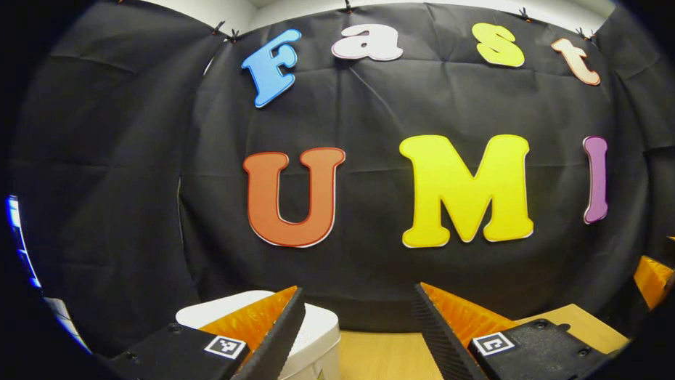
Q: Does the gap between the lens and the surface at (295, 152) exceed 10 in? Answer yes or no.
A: yes
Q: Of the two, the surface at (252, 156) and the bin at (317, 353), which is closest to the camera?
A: the bin at (317, 353)
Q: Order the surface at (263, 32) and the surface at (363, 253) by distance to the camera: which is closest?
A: the surface at (363, 253)
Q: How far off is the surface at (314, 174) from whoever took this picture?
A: approx. 24.0 in
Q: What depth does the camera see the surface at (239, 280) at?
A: approx. 25.4 in
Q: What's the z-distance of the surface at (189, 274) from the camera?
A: approx. 24.7 in
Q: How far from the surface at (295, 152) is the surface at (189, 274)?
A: approx. 23.3 in
